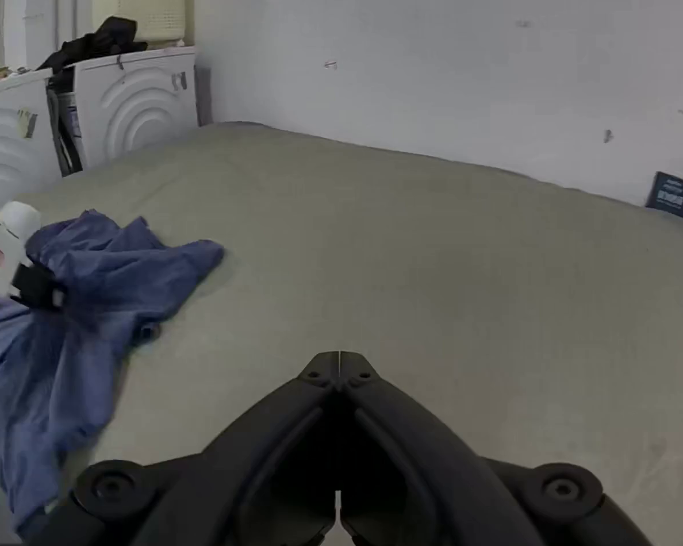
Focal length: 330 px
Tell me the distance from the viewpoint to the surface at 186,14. I'd estimate 107.7 cm.
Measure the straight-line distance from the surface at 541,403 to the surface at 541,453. That's roughly 5.9 cm.
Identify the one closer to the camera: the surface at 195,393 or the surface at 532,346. The surface at 195,393 is closer.
